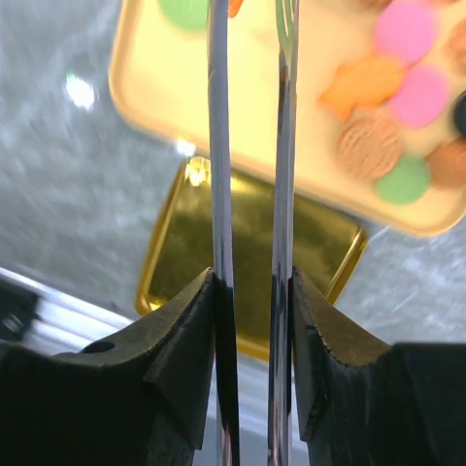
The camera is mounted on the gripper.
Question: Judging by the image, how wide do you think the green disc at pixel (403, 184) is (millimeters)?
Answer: ~42 mm.

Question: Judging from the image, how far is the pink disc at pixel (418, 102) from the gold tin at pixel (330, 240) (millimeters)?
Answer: ~134 mm.

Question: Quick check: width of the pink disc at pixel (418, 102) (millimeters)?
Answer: ~37 mm.

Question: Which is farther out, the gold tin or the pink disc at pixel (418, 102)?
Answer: The gold tin.

